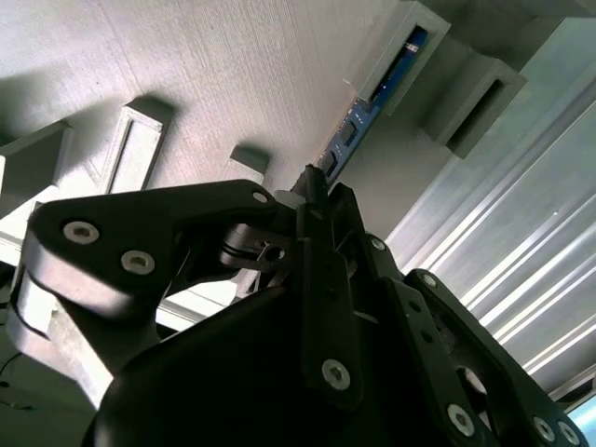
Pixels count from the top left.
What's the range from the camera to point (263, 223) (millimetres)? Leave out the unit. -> 113
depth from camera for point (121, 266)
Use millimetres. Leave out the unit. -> 72
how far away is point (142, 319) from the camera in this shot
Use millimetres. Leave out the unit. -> 73
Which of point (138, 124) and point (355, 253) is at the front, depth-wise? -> point (355, 253)
